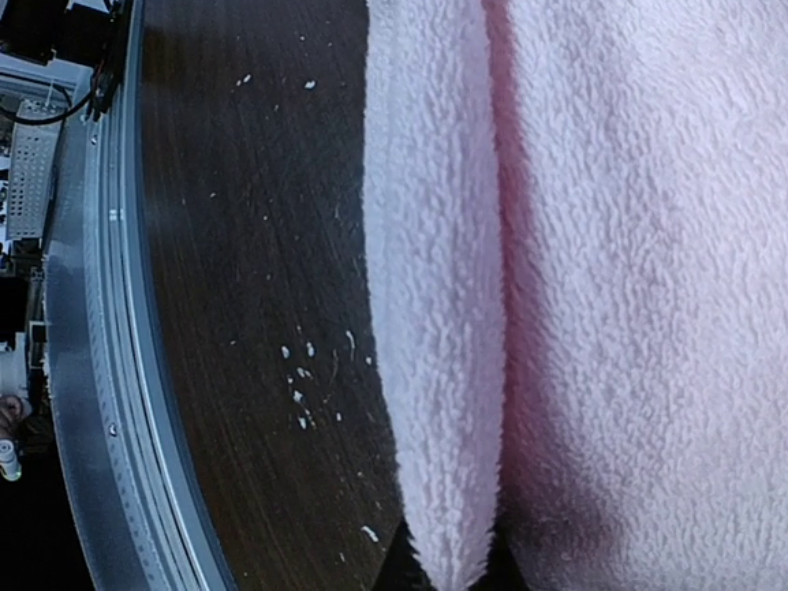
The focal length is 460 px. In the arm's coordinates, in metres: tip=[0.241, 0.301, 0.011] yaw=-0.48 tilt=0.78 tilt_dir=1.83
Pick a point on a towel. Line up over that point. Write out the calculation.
Towel: pixel (620, 126)
Where the gripper would land: (451, 508)
Offset right in the picture ≈ 0.043 m
Offset up in the picture ≈ 0.070 m
Picture right, in the arm's axes = (cos(yaw), sin(yaw)) = (cos(-0.48), sin(-0.48)) = (0.887, -0.462)
Picture up, in the arm's axes = (-sin(yaw), cos(yaw)) = (0.462, 0.887)
Move = offset right × picture right + offset up × picture up = 0.043 × (0.887, -0.462) + 0.070 × (0.462, 0.887) = (0.070, 0.042) m
Goal = tip + move = (0.241, 0.301) + (0.070, 0.042) = (0.311, 0.343) m
Distance to move = √(0.070² + 0.042²) = 0.082 m
Lined up to begin with (within 0.02 m)? 0.082 ≥ 0.02, so no
